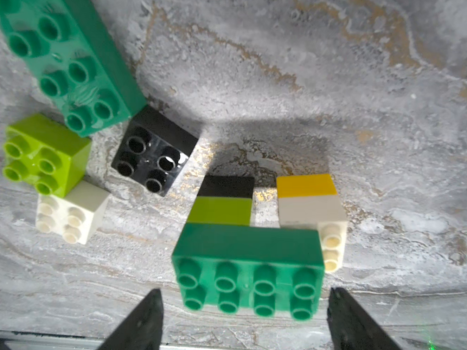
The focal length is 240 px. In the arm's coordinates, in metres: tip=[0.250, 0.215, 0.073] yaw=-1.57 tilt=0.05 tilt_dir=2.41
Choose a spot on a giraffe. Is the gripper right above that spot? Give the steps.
Giraffe: at (246, 253)
Where the gripper would land: (251, 286)
Error right in the image: about -0.003 m
Error up in the image: about 0.013 m
Image right, in the arm's axes = (cos(yaw), sin(yaw)) = (cos(-1.57), sin(-1.57)) = (0.001, -1.000)
Image up, in the arm's axes = (-sin(yaw), cos(yaw)) = (1.000, 0.001)
Move = error right * image right + error up * image up = -0.003 * (0.001, -1.000) + 0.013 * (1.000, 0.001) = (0.013, 0.003) m
Goal = tip + move = (0.250, 0.215) + (0.013, 0.003) = (0.263, 0.218) m
Length of the move = sqrt(0.013^2 + 0.003^2) = 0.013 m
Lined up (within 0.02 m)? 0.013 < 0.02, so yes
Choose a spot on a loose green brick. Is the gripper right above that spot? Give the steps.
Loose green brick: at (57, 46)
Where the gripper would land: (251, 286)
Error right in the image: about -0.084 m
Error up in the image: about 0.083 m
Image right, in the arm's axes = (cos(yaw), sin(yaw)) = (cos(-1.57), sin(-1.57)) = (0.001, -1.000)
Image up, in the arm's axes = (-sin(yaw), cos(yaw)) = (1.000, 0.001)
Move = error right * image right + error up * image up = -0.084 * (0.001, -1.000) + 0.083 * (1.000, 0.001) = (0.083, 0.084) m
Goal = tip + move = (0.250, 0.215) + (0.083, 0.084) = (0.333, 0.299) m
Length of the move = sqrt(0.083^2 + 0.084^2) = 0.118 m
Lined up (within 0.02 m)? 0.118 >= 0.02, so no
